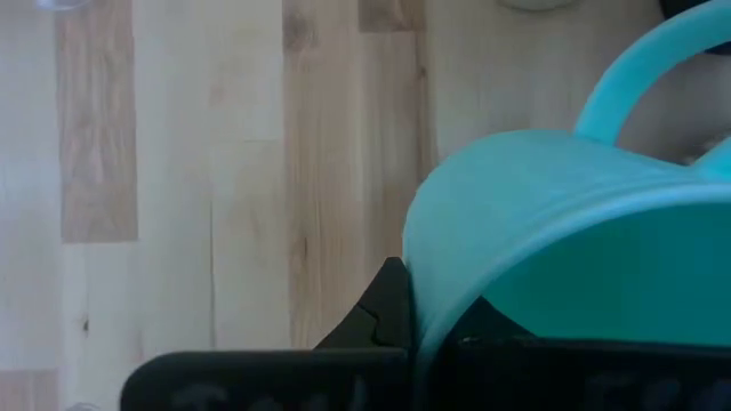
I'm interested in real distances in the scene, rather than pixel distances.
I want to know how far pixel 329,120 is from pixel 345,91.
Approximately 18 millimeters.
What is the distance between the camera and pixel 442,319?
Close to 69 millimeters.
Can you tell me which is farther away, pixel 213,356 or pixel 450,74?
Probably pixel 450,74.
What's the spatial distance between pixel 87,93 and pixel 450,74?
About 210 millimeters apart.
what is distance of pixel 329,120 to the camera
It's about 210 millimeters away.
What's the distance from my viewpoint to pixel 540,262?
That's 130 millimeters.
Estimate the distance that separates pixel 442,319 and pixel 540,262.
The distance is about 77 millimeters.
